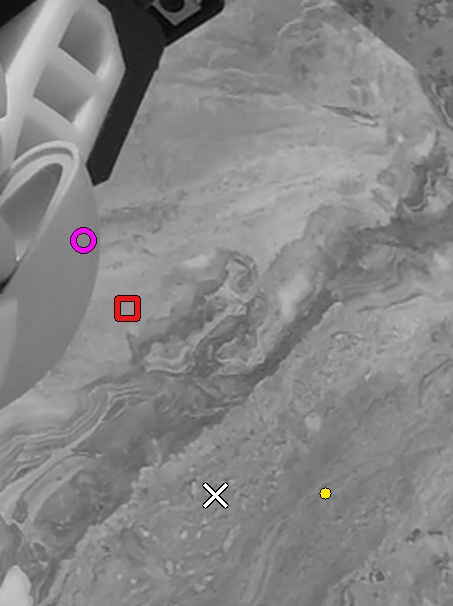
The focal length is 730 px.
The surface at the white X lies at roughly 0.384 m from the camera.
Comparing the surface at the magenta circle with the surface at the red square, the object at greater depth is the surface at the red square.
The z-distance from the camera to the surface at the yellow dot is 0.409 m.
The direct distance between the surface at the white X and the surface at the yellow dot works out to 0.065 m.
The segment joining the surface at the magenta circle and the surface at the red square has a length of 0.307 m.
